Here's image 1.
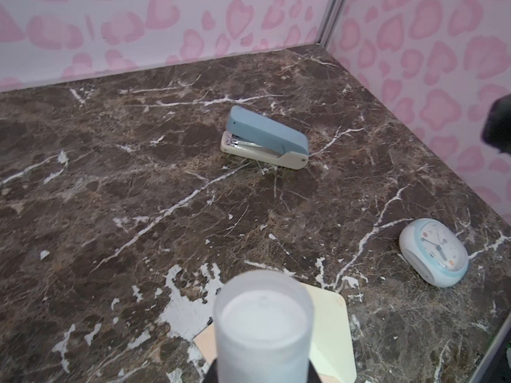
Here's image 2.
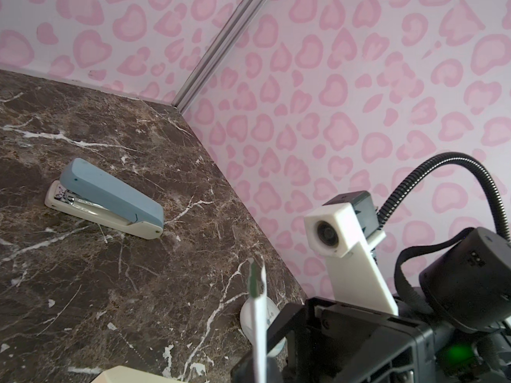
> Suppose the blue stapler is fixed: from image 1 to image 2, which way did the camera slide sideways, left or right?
right
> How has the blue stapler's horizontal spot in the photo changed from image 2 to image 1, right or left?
right
